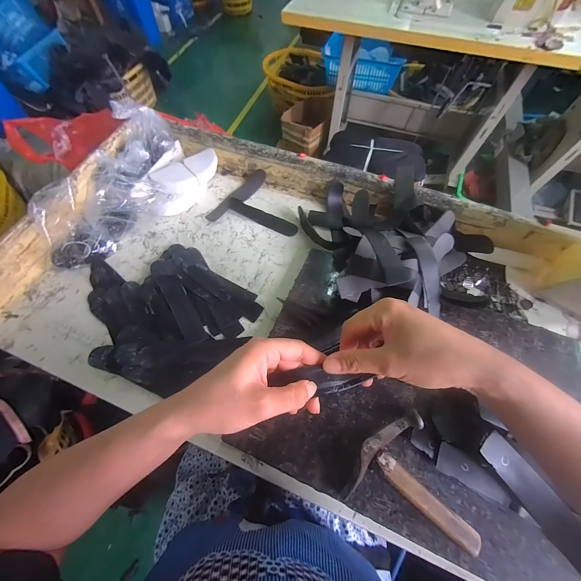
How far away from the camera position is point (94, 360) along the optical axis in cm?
42.5

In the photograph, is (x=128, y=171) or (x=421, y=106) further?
(x=421, y=106)

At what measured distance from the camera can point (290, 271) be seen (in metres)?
0.50

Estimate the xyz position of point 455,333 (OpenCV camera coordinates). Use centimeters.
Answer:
(13.5, 3.6, 20.4)

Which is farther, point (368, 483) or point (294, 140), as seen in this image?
point (294, 140)

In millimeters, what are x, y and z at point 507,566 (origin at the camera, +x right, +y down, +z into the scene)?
(258, 327, 296)

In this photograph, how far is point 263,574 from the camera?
194 millimetres

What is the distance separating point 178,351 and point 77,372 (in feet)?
0.57

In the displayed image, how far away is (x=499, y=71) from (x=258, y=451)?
6.114 feet

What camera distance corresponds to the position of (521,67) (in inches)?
41.03

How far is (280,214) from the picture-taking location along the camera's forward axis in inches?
22.09

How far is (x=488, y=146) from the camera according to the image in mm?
1454

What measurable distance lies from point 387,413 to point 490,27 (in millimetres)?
1457

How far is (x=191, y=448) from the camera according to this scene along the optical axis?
20.48 inches

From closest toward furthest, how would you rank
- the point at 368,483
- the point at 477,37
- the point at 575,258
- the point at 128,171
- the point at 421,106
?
the point at 368,483
the point at 575,258
the point at 128,171
the point at 477,37
the point at 421,106

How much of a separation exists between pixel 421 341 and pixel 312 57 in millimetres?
2286

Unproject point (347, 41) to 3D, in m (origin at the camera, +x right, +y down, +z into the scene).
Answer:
(0.259, -1.125, 1.131)

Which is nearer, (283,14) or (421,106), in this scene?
(283,14)

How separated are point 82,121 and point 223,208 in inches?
19.79

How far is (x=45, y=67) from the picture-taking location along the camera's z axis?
5.126 feet

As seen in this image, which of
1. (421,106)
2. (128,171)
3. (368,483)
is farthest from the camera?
(421,106)

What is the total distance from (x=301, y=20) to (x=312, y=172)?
3.303 feet

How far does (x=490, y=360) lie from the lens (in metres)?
0.19
